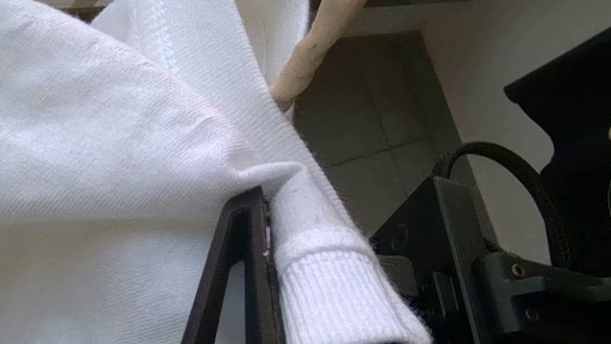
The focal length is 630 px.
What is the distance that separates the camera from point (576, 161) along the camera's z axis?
0.694 m

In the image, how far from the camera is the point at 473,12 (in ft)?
4.560

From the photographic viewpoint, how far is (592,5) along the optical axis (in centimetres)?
121.3

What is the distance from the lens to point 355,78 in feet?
4.782

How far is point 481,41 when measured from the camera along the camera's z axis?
4.556 feet
